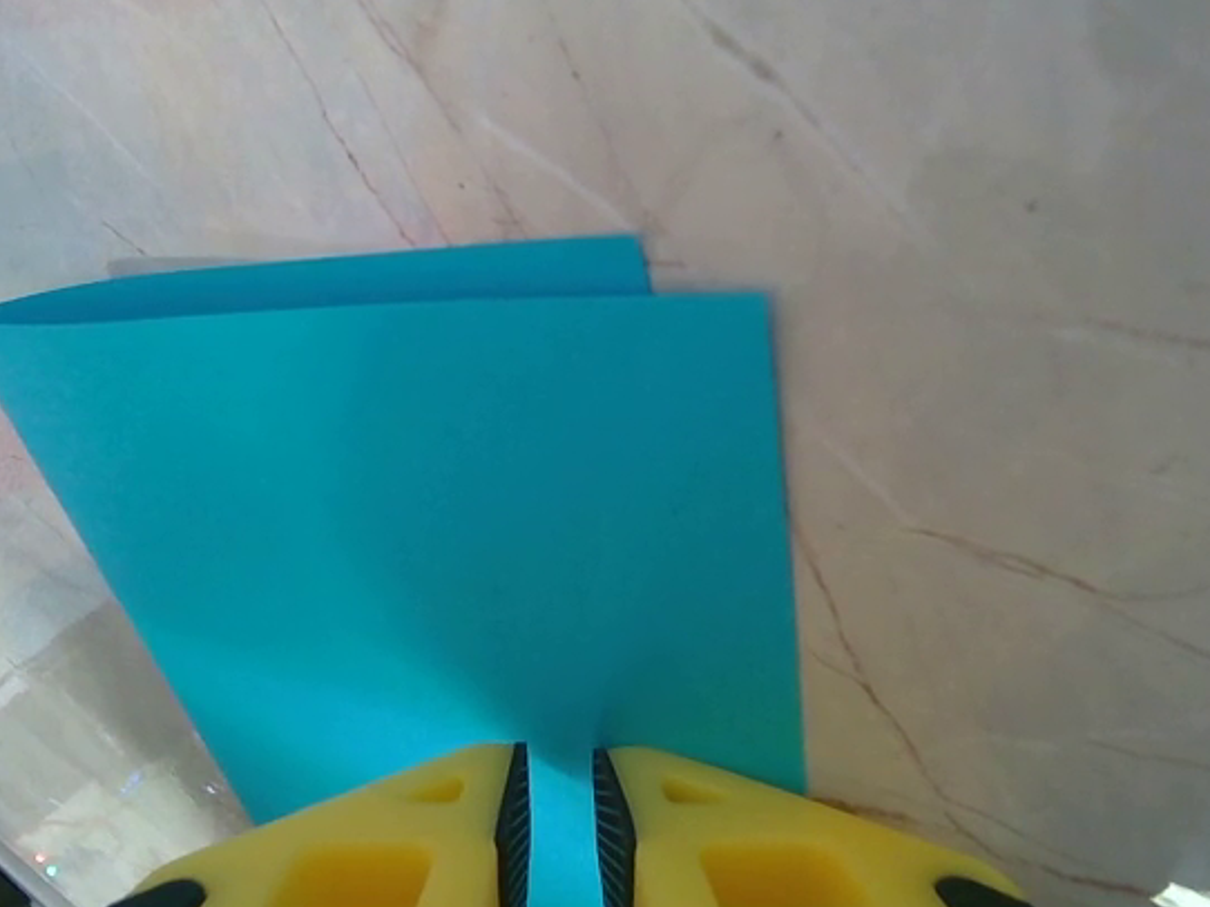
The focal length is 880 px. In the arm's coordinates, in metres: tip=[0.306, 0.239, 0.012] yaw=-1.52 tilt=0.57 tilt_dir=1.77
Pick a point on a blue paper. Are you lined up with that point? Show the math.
Blue paper: pixel (396, 537)
Going straight down, the gripper lands at: (576, 774)
Gap right in the image ~ -0.020 m
Gap up in the image ~ 0.025 m
Image right, in the arm's axes = (cos(yaw), sin(yaw)) = (cos(-1.52), sin(-1.52)) = (0.051, -0.999)
Image up, in the arm's axes = (-sin(yaw), cos(yaw)) = (0.999, 0.051)
Move = gap right * image right + gap up * image up = -0.020 * (0.051, -0.999) + 0.025 * (0.999, 0.051) = (0.024, 0.021) m
Target = tip + move = (0.306, 0.239) + (0.024, 0.021) = (0.330, 0.260) m
Distance to move = sqrt(0.024**2 + 0.021**2) = 0.032 m
Lined up (within 0.02 m)? 0.032 >= 0.02, so no
